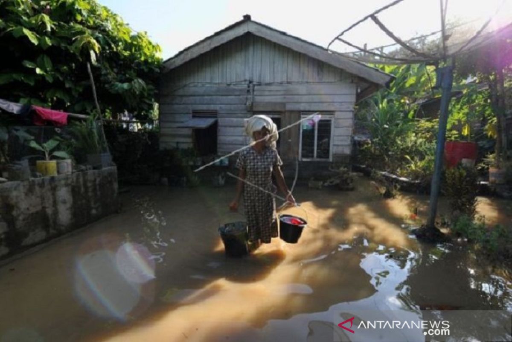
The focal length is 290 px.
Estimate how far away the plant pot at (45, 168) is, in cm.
471.1
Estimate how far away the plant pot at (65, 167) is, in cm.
500.4
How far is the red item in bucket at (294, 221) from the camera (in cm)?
400.4
